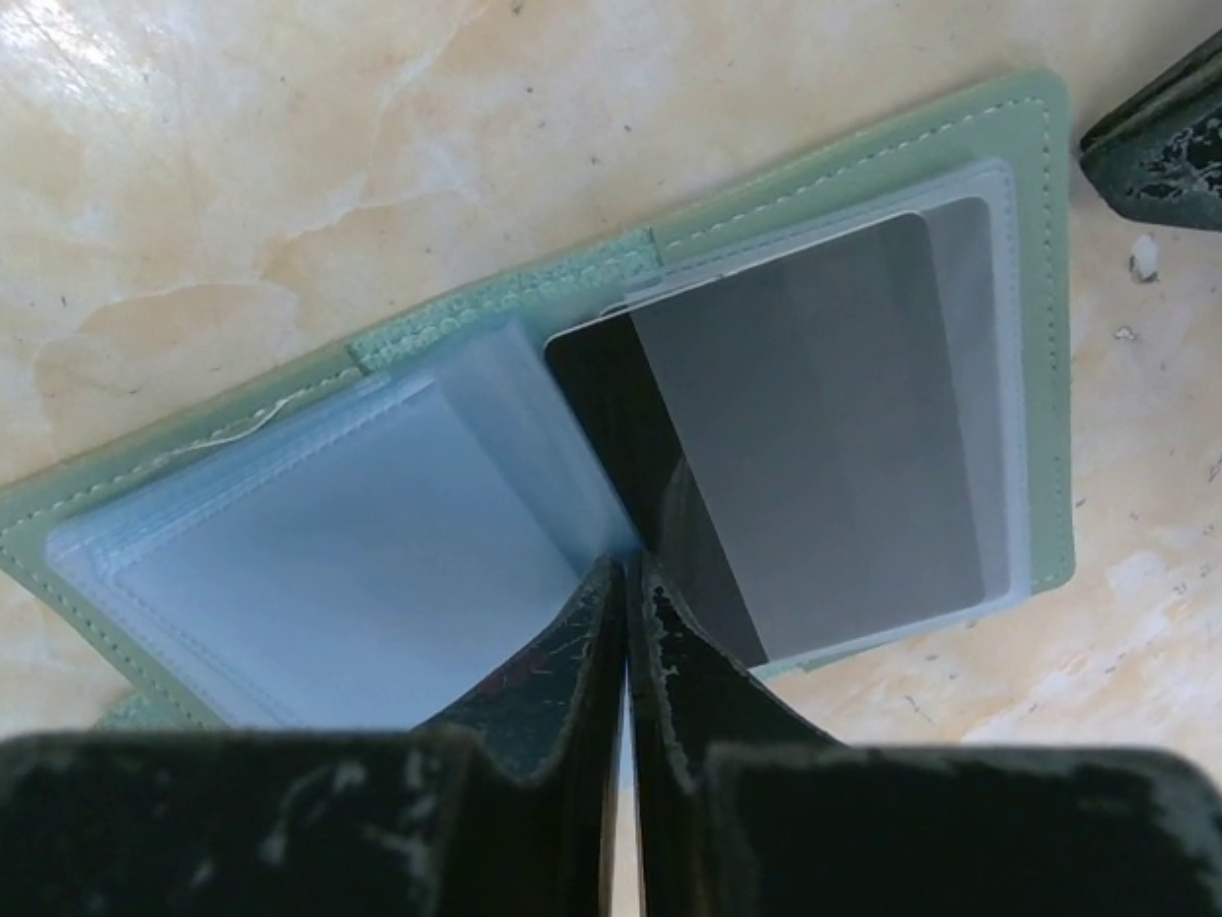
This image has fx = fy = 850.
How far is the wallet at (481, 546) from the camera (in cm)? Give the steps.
Physical size ≈ 16.9 cm
Opposite edges: (134, 684), (1067, 315)
Size in the image = √((1067 - 134)² + (684 - 315)²) = 1003 px
Depth = focal length · physical size / size in the image = 850 · 16.9 / 1003 = 14.3 cm
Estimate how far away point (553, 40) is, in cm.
10.2
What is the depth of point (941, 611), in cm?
17.9
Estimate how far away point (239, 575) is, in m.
0.132
